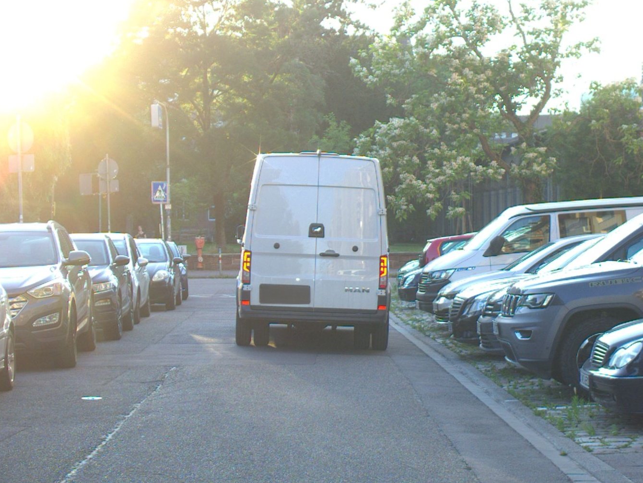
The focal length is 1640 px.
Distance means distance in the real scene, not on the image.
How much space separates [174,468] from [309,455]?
1153mm

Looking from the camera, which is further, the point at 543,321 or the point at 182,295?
the point at 182,295

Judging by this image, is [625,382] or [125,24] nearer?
[625,382]

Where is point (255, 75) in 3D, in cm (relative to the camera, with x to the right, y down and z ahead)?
(-307, -772, 7673)

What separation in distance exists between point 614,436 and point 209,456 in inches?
138

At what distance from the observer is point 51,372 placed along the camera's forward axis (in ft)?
60.0

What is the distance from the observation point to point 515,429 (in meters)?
13.4

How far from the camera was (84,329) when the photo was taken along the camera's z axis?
721 inches

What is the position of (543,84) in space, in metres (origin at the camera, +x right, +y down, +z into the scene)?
(8.14, -5.72, 60.35)

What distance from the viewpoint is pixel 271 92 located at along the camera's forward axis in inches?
3098

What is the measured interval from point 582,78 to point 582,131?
2441 mm

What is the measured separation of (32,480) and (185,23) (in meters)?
69.2

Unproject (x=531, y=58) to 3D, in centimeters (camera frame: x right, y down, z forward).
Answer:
(760, -656, 5946)

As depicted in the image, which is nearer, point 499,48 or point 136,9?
point 499,48

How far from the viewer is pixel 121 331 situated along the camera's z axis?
23475mm

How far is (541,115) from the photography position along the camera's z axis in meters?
60.5

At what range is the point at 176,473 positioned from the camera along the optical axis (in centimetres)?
1018

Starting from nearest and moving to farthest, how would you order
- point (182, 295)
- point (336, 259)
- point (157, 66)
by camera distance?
point (336, 259), point (182, 295), point (157, 66)

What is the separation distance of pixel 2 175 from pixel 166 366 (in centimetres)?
2240

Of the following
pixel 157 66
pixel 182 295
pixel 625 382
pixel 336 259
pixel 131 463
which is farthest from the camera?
pixel 157 66

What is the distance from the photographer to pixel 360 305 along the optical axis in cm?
2079

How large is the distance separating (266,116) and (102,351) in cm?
5695

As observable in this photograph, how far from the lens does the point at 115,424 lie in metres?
12.9
